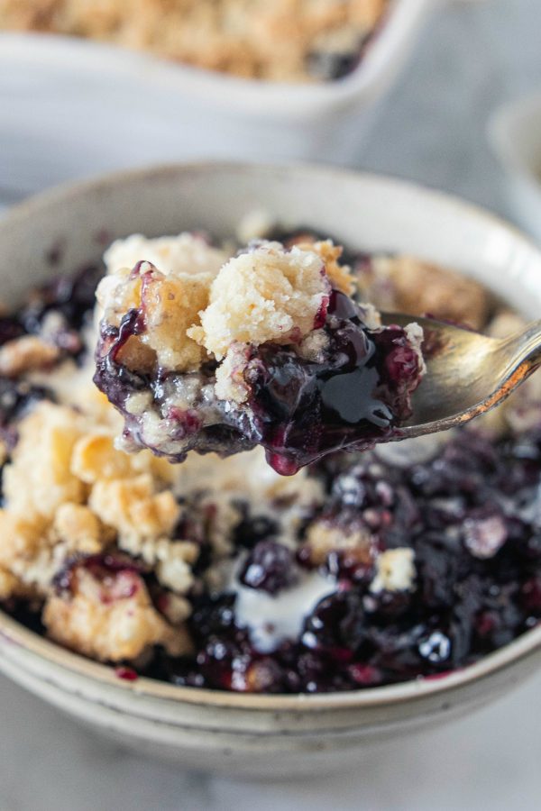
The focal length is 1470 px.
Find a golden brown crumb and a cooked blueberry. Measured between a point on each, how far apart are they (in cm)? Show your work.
Golden brown crumb: pixel (111, 619), depth ≈ 27.9 cm
Cooked blueberry: pixel (270, 568), depth ≈ 28.7 cm
Offset across the image ≈ 3.1 cm
Depth offset = 28.7 − 27.9 = 0.8 cm
Total distance = √(offset across the image² + depth offset²) = √(3.1² + 0.8²) = 3.2 cm
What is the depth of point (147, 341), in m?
0.24
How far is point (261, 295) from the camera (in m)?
0.23
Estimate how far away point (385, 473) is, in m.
0.30
